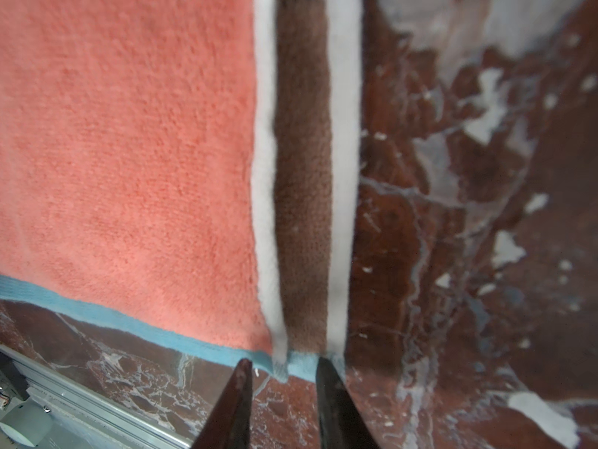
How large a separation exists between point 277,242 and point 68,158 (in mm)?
75

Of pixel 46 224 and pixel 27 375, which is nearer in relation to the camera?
pixel 46 224

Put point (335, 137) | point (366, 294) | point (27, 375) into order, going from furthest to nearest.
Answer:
point (27, 375) > point (366, 294) > point (335, 137)

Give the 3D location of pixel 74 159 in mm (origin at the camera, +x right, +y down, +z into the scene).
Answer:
(-75, -20, 79)

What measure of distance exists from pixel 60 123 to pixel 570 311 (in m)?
0.150

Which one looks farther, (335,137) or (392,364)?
(392,364)

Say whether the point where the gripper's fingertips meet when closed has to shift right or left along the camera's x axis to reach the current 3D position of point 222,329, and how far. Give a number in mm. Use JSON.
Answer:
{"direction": "left", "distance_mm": 24}

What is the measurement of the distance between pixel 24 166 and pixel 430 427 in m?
0.182

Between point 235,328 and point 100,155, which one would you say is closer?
point 100,155

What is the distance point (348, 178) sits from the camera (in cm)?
6.5

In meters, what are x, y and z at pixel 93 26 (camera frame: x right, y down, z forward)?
(-0.051, -0.046, 0.059)

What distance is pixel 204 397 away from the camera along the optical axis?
147 mm

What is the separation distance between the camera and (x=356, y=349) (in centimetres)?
9.4

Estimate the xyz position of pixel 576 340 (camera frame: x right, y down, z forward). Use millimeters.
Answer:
(71, 28, 70)

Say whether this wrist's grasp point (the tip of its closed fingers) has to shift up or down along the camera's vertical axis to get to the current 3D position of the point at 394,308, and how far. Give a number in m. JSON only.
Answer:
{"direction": "up", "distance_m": 0.026}

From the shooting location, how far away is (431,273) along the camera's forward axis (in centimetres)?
7.2

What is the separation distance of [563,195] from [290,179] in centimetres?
5.9

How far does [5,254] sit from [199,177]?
0.151 m

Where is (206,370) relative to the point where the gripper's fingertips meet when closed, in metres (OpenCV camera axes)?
(-0.042, 0.022, 0.037)

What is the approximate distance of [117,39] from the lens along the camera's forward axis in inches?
2.31

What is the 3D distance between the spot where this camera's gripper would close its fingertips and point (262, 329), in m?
0.015

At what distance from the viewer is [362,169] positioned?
64mm

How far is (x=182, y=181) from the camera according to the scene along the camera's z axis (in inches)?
2.88

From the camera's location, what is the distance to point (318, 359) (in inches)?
3.57

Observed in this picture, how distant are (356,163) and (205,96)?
0.132 feet

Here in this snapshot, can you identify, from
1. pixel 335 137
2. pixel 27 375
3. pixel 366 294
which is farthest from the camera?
pixel 27 375

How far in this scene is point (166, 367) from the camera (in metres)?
0.143
